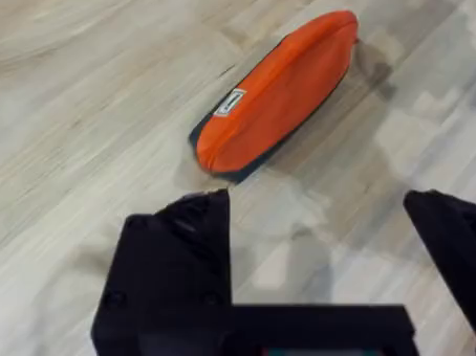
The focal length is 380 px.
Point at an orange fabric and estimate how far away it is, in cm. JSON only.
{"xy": [294, 78], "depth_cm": 36.9}
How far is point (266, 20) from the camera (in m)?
0.475
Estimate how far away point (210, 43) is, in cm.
45.1
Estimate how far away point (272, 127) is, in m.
0.379
